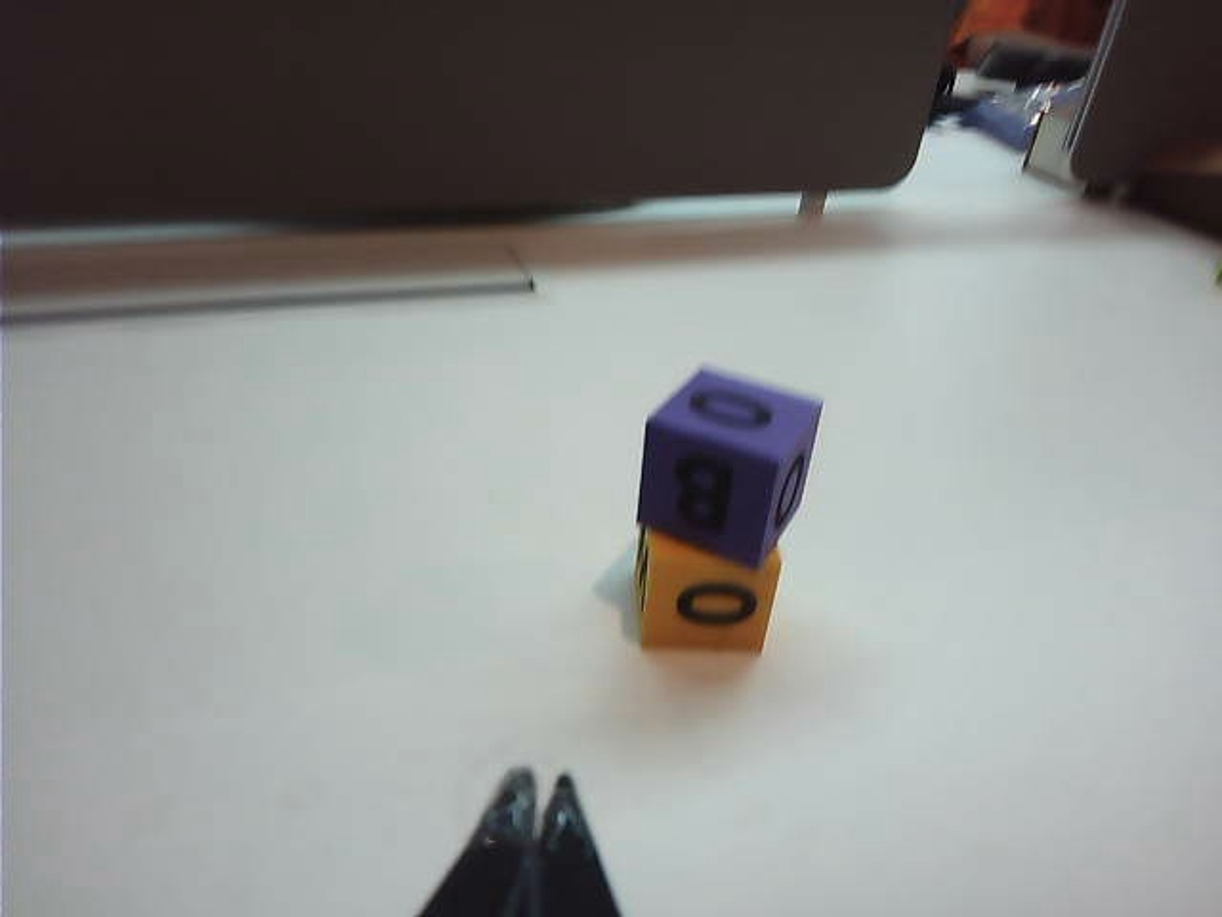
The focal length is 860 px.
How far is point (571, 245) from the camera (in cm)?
72.4
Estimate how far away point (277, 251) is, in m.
0.662
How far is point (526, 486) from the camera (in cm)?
43.9
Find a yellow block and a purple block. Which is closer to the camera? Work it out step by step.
Yellow block: at (701, 600), depth ≈ 33.6 cm
Purple block: at (732, 440), depth ≈ 30.3 cm
Comparison: 30.3 < 33.6
Answer: purple block
